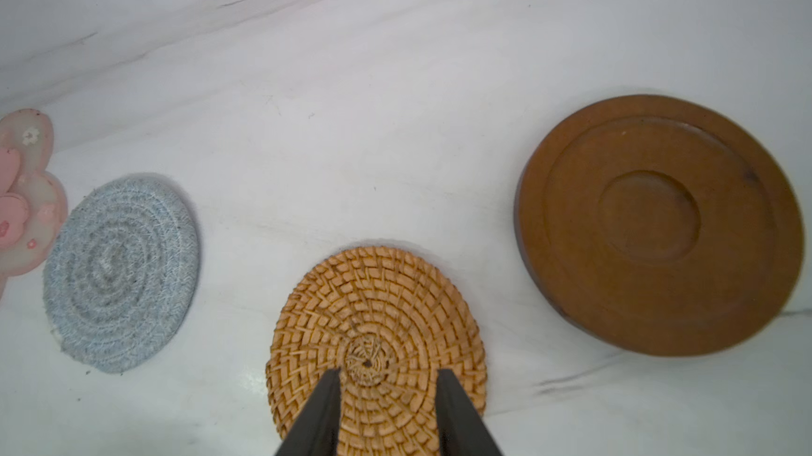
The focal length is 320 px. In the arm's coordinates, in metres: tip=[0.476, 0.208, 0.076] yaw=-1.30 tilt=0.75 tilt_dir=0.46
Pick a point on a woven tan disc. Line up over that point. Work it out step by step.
Woven tan disc: pixel (376, 373)
Where the gripper would land: (408, 363)
Gap right in the image ≈ -0.016 m
Gap up in the image ≈ -0.004 m
Image right, in the arm's axes = (cos(yaw), sin(yaw)) = (cos(-1.30), sin(-1.30)) = (0.267, -0.964)
Image up, in the arm's axes = (-sin(yaw), cos(yaw)) = (0.964, 0.267)
Move = gap right · image right + gap up · image up = -0.016 · (0.267, -0.964) + (-0.004) · (0.964, 0.267) = (-0.008, 0.014) m
Goal = tip + move = (0.476, 0.208) + (-0.008, 0.014) = (0.468, 0.222) m
Distance to move = √((-0.008)² + 0.014²) = 0.016 m
Already lined up (within 0.02 m)? 0.016 < 0.02, so yes
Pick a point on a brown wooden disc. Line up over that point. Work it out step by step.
Brown wooden disc: pixel (660, 224)
Where the gripper would land: (408, 363)
Gap right in the image ≈ 0.115 m
Gap up in the image ≈ 0.058 m
Image right, in the arm's axes = (cos(yaw), sin(yaw)) = (cos(-1.30), sin(-1.30)) = (0.267, -0.964)
Image up, in the arm's axes = (-sin(yaw), cos(yaw)) = (0.964, 0.267)
Move = gap right · image right + gap up · image up = 0.115 · (0.267, -0.964) + 0.058 · (0.964, 0.267) = (0.087, -0.095) m
Goal = tip + move = (0.476, 0.208) + (0.087, -0.095) = (0.563, 0.113) m
Distance to move = √(0.087² + (-0.095)²) = 0.129 m
Already lined up (within 0.02 m)? 0.129 ≥ 0.02, so no
